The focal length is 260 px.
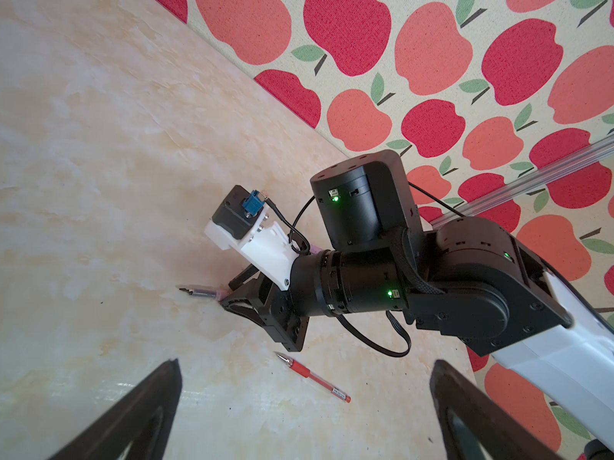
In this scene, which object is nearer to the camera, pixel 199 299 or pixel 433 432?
pixel 199 299

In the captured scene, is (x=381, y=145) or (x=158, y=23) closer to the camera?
(x=158, y=23)

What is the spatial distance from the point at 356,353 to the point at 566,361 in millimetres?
295

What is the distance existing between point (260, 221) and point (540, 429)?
842 millimetres

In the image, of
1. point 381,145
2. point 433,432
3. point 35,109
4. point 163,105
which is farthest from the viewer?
point 381,145

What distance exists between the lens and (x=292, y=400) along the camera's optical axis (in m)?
0.325

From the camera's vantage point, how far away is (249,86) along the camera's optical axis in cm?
52.1

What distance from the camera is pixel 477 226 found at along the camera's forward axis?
7.99 inches

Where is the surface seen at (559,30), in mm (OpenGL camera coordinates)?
(516, 380, -523)

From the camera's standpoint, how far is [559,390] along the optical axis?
18.5 centimetres

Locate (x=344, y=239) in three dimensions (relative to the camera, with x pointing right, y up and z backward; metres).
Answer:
(0.029, -0.007, -0.202)

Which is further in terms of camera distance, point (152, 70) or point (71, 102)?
point (152, 70)

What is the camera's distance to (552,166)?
0.768m

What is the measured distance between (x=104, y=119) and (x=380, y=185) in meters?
0.328

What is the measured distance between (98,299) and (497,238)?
33.9 cm

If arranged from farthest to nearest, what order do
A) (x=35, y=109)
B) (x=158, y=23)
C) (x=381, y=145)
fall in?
1. (x=381, y=145)
2. (x=158, y=23)
3. (x=35, y=109)

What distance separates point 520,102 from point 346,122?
1.416ft

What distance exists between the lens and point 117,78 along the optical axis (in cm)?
33.1

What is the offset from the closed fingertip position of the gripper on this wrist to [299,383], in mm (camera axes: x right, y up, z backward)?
(-8, -139, -245)

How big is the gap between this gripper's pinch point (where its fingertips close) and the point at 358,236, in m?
0.118

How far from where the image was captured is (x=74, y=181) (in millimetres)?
256

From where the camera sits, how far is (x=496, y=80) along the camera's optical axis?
597 mm

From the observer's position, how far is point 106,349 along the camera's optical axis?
0.741 ft

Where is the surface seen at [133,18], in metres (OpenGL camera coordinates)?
(-0.266, 0.303, -0.386)

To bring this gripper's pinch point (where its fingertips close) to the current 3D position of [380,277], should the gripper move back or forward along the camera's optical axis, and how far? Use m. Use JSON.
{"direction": "forward", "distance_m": 0.112}

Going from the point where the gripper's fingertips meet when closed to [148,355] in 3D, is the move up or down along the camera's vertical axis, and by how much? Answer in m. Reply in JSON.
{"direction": "down", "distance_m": 0.062}

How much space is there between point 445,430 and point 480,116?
78.1 centimetres
